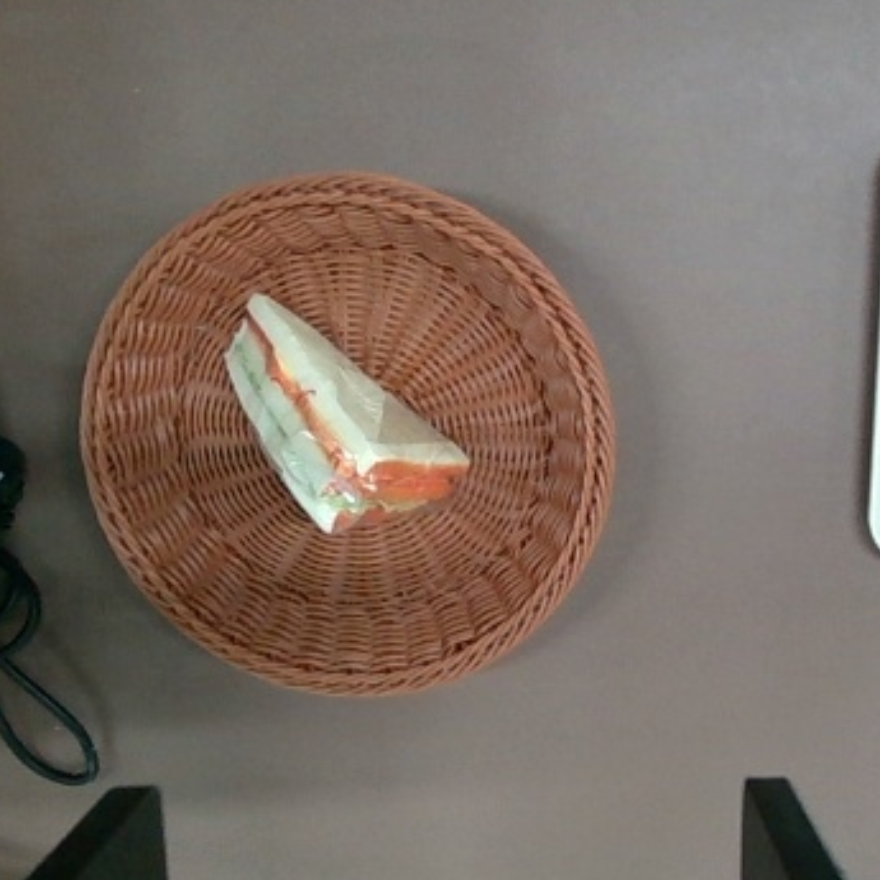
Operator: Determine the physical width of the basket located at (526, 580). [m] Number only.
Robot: 0.291
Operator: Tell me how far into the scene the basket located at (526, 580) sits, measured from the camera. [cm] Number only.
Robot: 58.0
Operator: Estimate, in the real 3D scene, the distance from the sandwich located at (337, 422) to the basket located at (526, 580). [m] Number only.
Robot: 0.158
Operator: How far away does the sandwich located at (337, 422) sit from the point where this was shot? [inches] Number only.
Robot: 19.0
